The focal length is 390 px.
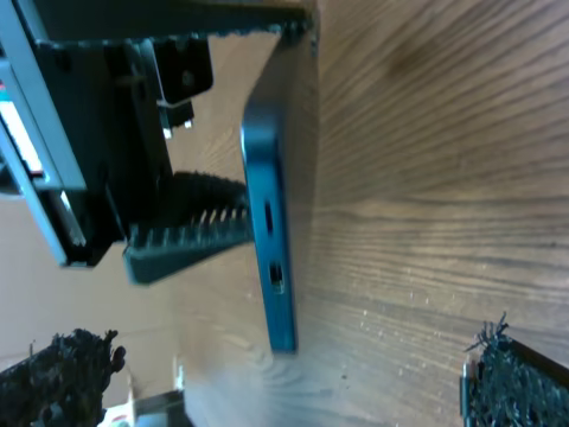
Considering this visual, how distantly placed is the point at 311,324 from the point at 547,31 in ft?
0.939

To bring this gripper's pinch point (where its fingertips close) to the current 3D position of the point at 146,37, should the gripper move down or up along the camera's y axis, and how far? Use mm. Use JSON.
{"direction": "up", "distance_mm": 86}

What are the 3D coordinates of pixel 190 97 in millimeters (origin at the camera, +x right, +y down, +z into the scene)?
(-53, -66, 220)

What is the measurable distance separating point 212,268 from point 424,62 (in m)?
0.472

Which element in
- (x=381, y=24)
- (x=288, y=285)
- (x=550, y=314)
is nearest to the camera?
(x=288, y=285)

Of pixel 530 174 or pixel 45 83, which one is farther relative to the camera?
pixel 530 174

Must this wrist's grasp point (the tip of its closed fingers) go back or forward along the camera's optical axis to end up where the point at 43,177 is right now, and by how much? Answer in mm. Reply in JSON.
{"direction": "forward", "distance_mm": 37}

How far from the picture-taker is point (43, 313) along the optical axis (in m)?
0.784

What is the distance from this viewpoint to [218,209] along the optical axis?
186 mm

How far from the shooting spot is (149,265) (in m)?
0.156

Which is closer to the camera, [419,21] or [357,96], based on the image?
[419,21]

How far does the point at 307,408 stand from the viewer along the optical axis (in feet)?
1.245

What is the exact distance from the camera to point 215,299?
0.613 m

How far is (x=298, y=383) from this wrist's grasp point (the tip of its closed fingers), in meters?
0.330

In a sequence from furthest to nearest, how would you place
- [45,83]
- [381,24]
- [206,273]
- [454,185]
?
1. [206,273]
2. [381,24]
3. [454,185]
4. [45,83]

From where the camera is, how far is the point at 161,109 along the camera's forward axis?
215 millimetres

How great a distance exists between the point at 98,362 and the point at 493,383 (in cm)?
9.3

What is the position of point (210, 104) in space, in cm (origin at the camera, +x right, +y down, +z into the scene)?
(-11.0, -16.2, 57.6)

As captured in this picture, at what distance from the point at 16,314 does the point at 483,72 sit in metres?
0.889

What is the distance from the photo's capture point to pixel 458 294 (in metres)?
0.217

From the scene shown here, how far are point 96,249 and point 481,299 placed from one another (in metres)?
0.192

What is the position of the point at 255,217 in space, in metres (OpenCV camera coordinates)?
(-0.006, 0.001, 0.078)

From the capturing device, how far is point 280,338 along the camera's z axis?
10.0cm

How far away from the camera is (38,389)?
7.1 cm

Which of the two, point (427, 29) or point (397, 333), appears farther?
point (397, 333)

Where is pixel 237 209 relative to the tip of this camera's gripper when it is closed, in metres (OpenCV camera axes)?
(-0.025, -0.036, 0.086)

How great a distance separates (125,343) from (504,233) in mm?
842
